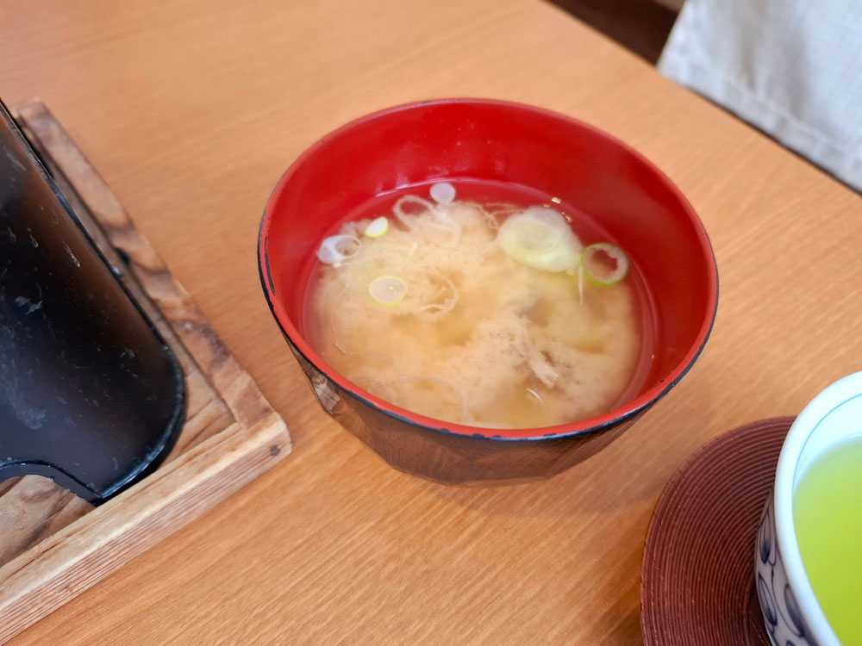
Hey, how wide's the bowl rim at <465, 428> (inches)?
3.8 in
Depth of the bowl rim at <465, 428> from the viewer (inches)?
6.6 in
